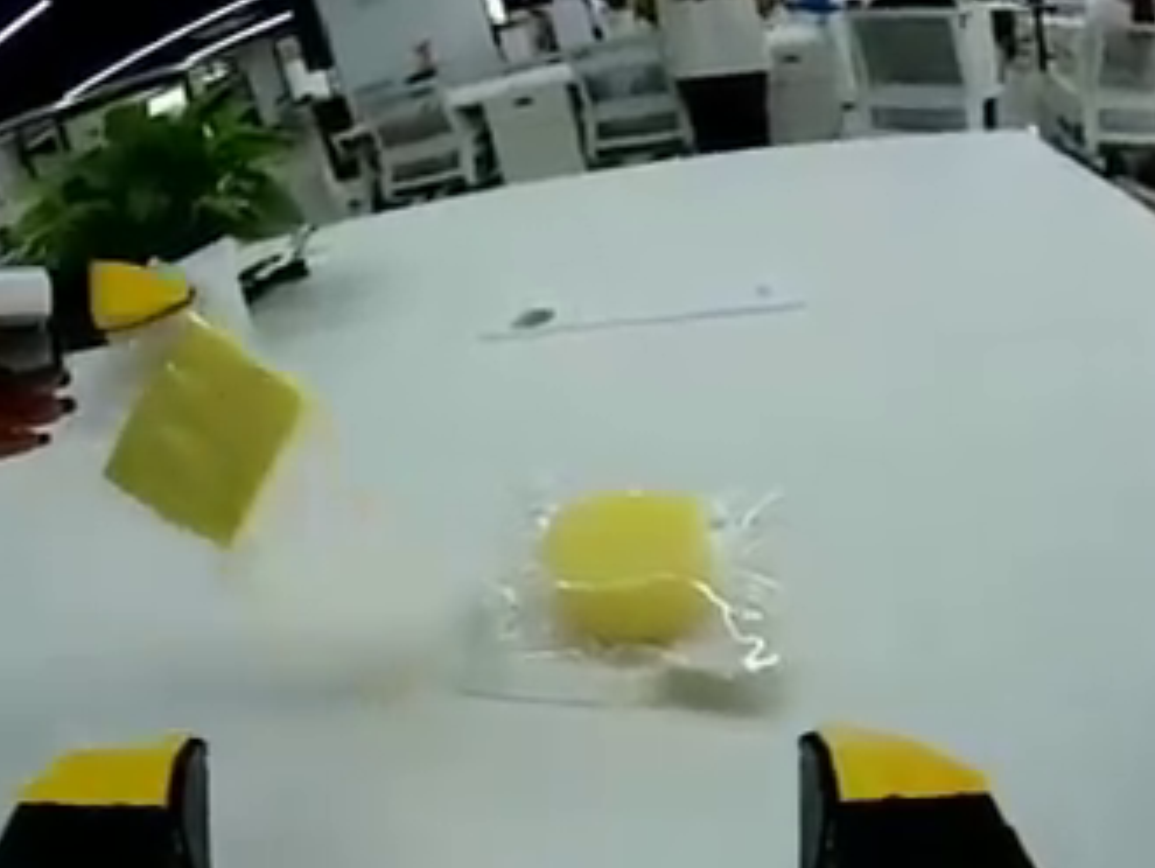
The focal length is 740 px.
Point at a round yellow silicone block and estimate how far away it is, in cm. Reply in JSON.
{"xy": [621, 554], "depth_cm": 32.8}
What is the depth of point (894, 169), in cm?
84.4
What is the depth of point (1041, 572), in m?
0.276
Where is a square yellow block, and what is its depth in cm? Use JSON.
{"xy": [208, 432], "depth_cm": 31.1}
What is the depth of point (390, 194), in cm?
354.5
